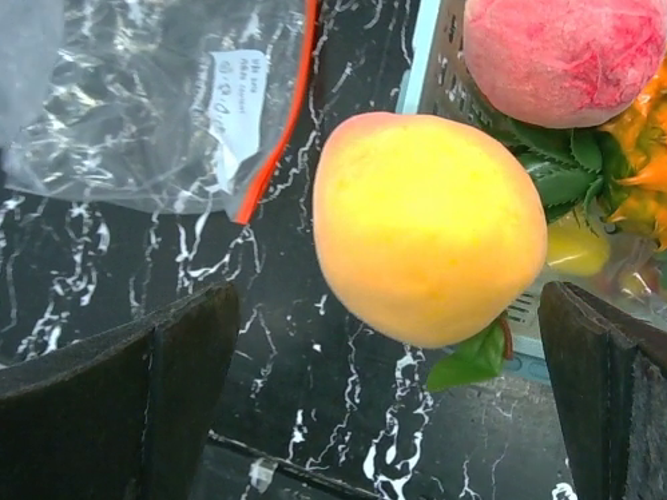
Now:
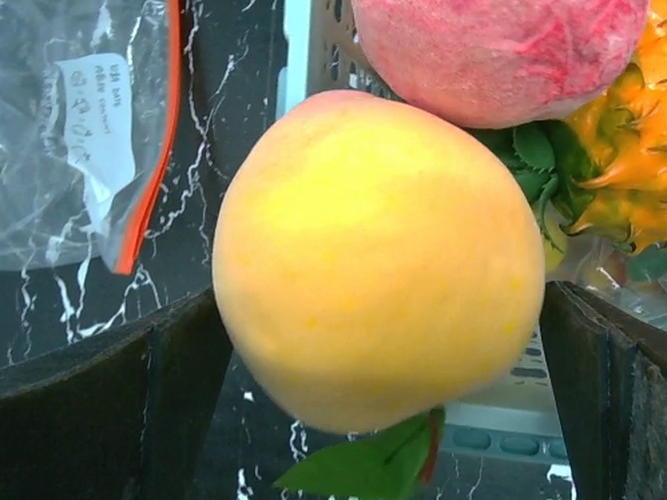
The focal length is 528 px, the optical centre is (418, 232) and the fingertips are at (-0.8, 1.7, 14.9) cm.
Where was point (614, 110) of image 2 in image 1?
[650, 127]
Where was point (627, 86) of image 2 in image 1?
[662, 110]
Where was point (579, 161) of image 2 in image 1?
[620, 165]
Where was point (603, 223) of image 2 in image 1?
[634, 219]
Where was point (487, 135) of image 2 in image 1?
[544, 133]
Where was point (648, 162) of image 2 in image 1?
out of view
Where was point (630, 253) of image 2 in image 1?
[657, 252]
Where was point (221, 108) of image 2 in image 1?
[334, 105]
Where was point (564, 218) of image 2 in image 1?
[604, 212]
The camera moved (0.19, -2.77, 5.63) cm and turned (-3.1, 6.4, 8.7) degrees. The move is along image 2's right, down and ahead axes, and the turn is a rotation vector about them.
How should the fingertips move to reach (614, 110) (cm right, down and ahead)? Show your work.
In image 1: (650, 127)
Lens distortion: small
With the camera's turn undone = (650, 127) rotated by (3.1, -6.4, -8.7) degrees = (566, 73)
Shift in x = 566 − 614 = -48 px
Pixels from centre = 566 − 418 = 148 px
Depth = (focal length × move right − pixels from centre × move ahead) ÷ shift = (528 × 0.19 − 148 × 5.63) ÷ (-48) = (100.32 − 833.24) ÷ (-48) = -732.92 ÷ (-48) = 15.3 cm
Right of the camera = (x − centre x) × depth ÷ focal length = (614 − 418) × 15.3 ÷ 528 = 5.7 cm
Down from the camera = (y − centre y) × depth ÷ focal length = (110 − 232) × 15.3 ÷ 528 = -3.5 cm
Offset = (right, down, depth) − fingertips = (5.7, -3.5, 15.3) − (-0.8, 1.7, 14.9) = (6.5, -5.2, 0.4) cm
If I closed now, would that point be between the fingertips? no
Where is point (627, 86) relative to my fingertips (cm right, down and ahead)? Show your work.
In image 1: (662, 110)
Lens distortion: small
With the camera's turn undone = (662, 110) rotated by (3.1, -6.4, -8.7) degrees = (575, 55)
Shift in x = 575 − 627 = -52 px
Pixels from centre = 575 − 418 = 157 px
Depth = (focal length × move right − pixels from centre × move ahead) ÷ shift = (528 × 0.19 − 157 × 5.63) ÷ (-52) = (100.32 − 883.91) ÷ (-52) = -783.59 ÷ (-52) = 15.1 cm
Right of the camera = (x − centre x) × depth ÷ focal length = (627 − 418) × 15.1 ÷ 528 = 6.0 cm
Down from the camera = (y − centre y) × depth ÷ focal length = (86 − 232) × 15.1 ÷ 528 = -4.2 cm
Offset = (right, down, depth) − fingertips = (6.0, -4.2, 15.1) − (-0.8, 1.7, 14.9) = (6.8, -5.9, 0.2) cm
If I closed now, would that point be between the fingertips? no
